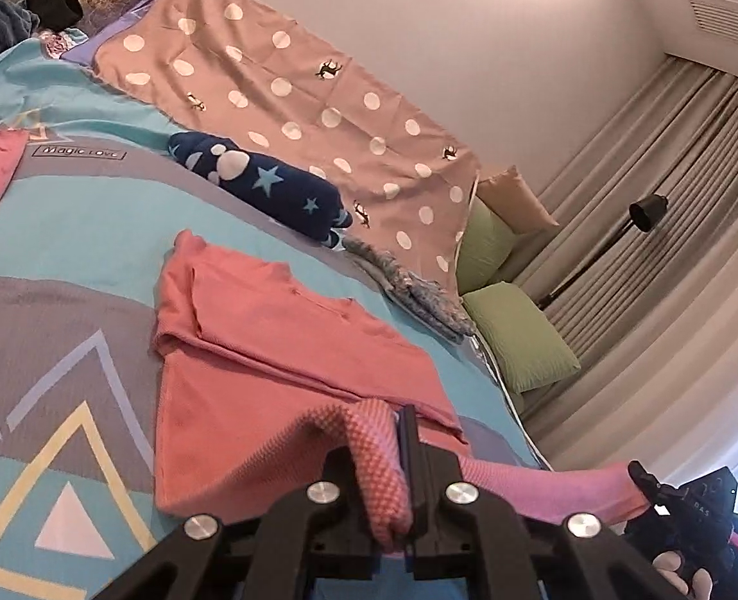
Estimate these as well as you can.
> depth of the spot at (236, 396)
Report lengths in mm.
about 291mm
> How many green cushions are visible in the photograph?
Two green cushions are visible.
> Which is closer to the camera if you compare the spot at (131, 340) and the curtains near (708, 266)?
the spot at (131, 340)
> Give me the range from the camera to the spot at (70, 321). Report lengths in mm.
about 239mm
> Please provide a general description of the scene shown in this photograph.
The photograph shows a tilted view of a bed on which a coral garment is laid out, with one of its sleeves held up by a black gripper in the foreground and its other end held by another black gripper at the right. A dark blue plush item with stars and a pink fabric with white dots lie farther back on the bed. Green cushions, a black lamp and long curtains are visible on the right.
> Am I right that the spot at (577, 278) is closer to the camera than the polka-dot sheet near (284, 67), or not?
no
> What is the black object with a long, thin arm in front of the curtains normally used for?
It appears to be a lamp, which is normally used to provide light.
